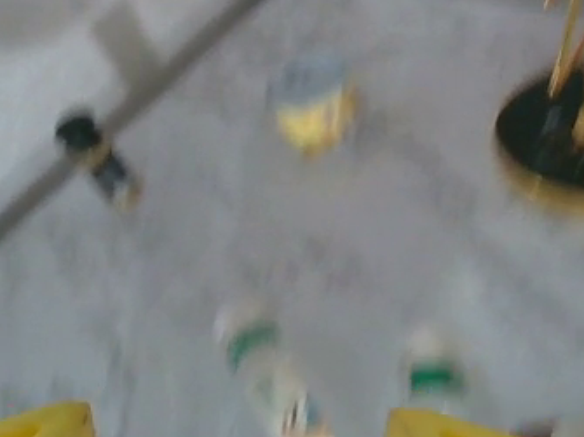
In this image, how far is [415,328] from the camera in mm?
489

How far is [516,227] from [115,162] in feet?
1.182

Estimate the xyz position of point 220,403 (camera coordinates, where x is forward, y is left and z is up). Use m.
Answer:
(0.499, 0.052, -0.132)

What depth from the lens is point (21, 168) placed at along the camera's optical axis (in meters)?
0.764

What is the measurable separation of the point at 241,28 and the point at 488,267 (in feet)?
1.512

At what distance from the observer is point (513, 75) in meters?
0.618

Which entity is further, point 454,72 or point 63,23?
point 63,23

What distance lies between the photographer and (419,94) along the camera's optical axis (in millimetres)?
642

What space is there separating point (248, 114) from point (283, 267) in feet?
0.692

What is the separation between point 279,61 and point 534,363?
43.2 cm

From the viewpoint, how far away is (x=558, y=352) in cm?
44.7

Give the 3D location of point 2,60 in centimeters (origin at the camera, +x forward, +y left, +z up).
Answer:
(70.0, 30.9, 16.9)

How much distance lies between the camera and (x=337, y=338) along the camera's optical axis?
0.504m

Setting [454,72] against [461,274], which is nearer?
[461,274]

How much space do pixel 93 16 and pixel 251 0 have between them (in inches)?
9.58

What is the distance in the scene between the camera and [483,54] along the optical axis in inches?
25.49

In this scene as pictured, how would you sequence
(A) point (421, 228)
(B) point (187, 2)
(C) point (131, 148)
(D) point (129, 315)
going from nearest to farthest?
(A) point (421, 228)
(D) point (129, 315)
(C) point (131, 148)
(B) point (187, 2)

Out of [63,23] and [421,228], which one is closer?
[421,228]

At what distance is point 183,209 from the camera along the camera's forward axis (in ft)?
2.116

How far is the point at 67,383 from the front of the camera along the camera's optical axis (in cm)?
55.4

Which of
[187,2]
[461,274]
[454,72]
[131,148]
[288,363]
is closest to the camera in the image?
[288,363]

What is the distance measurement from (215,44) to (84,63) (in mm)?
158

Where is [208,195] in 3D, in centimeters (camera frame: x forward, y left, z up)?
(64.7, 8.0, 2.2)
